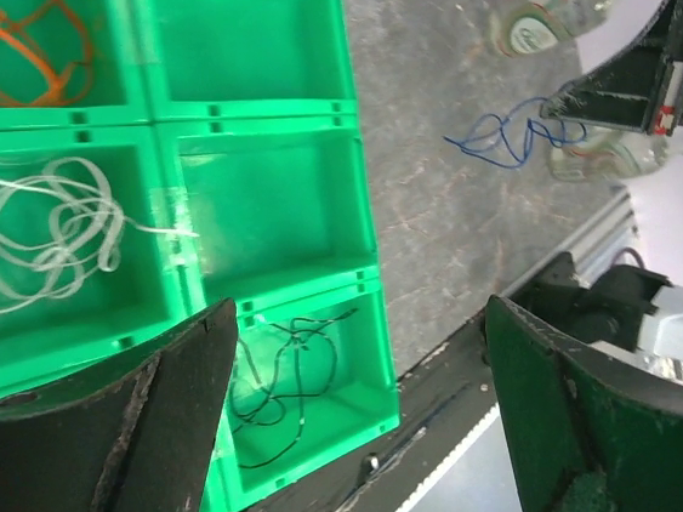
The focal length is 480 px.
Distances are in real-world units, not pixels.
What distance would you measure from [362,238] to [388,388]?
0.13 metres

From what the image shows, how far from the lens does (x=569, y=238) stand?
0.65 meters

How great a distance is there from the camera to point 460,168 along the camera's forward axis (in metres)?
0.52

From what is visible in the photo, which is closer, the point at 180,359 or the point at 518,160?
the point at 180,359

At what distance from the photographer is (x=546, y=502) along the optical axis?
98 millimetres

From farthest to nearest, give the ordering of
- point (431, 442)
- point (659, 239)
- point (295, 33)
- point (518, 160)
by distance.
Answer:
point (659, 239)
point (518, 160)
point (431, 442)
point (295, 33)

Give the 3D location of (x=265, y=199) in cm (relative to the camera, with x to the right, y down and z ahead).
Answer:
(-6.1, -4.6, 38.9)

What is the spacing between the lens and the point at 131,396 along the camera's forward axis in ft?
0.27

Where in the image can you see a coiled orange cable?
[32,26]

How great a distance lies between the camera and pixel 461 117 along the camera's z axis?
1.705 feet

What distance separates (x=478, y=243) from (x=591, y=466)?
0.48m

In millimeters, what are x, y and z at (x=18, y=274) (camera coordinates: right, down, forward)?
(-197, 11, 299)

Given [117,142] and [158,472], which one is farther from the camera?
[117,142]

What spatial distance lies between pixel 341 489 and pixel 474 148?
382 mm

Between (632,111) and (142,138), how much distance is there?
0.34 m

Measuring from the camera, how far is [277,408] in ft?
1.31

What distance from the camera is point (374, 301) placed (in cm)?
40.2

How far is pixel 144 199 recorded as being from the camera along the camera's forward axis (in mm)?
268
